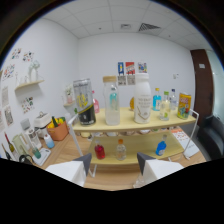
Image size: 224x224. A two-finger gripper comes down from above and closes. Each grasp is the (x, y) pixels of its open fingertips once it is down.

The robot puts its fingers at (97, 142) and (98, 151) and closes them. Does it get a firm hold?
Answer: Yes

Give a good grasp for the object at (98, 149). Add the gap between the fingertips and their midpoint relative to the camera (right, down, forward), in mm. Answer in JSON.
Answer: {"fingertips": [[91, 147], [105, 145]], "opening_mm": 57, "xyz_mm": [-53, 135, 325]}

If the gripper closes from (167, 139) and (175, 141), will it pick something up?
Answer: No

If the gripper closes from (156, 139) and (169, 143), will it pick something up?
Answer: Yes

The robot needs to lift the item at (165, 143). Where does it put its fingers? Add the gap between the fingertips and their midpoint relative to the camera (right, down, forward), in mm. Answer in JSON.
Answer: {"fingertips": [[157, 140], [168, 143]], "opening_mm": 53, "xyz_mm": [205, 119, 294]}

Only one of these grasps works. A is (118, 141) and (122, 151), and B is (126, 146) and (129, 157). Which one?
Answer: A

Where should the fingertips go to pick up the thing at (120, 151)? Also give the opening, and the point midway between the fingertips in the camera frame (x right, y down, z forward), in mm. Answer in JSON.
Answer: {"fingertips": [[114, 149], [128, 144]], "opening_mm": 56, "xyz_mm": [36, 128, 309]}

